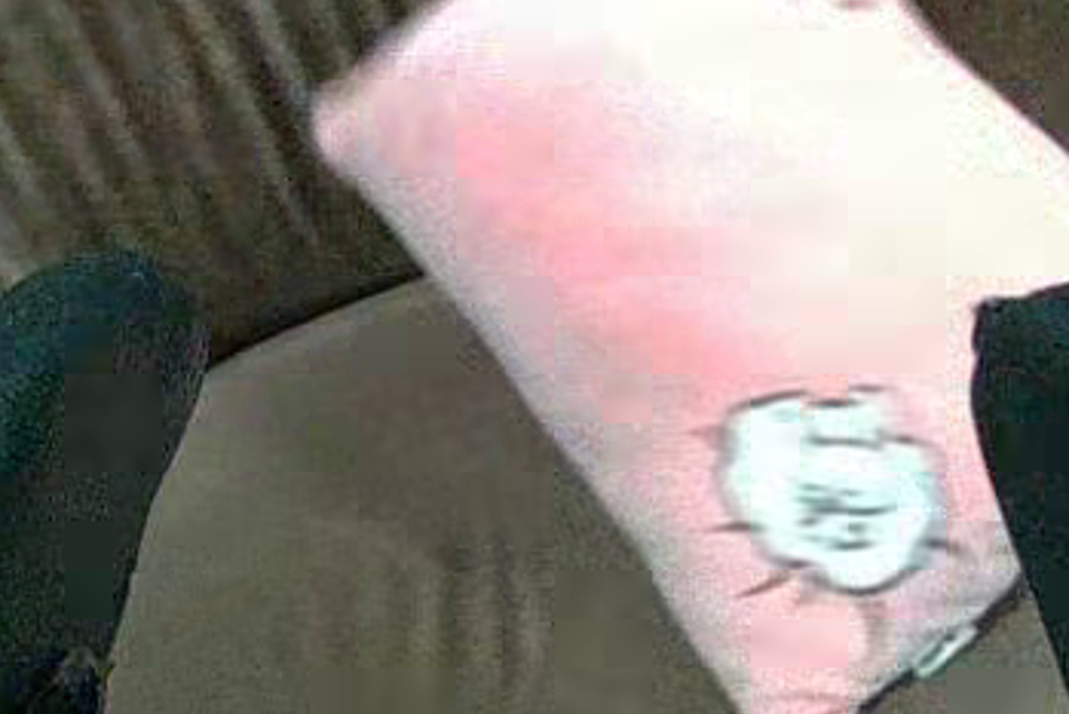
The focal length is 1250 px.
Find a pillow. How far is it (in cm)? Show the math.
Position in the image: (761, 197)
Edge pixels: (551, 434), (985, 83)
Size in pixels = sqrt((985 - 551)^2 + (434 - 83)^2) = 558 px
Real size ≈ 24.8 cm
Depth = focal length * real size / size in pixels = 1250 * 24.8 / 558 = 55.6 cm
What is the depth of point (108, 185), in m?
0.655
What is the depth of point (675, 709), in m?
0.506
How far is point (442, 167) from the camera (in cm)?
58.9
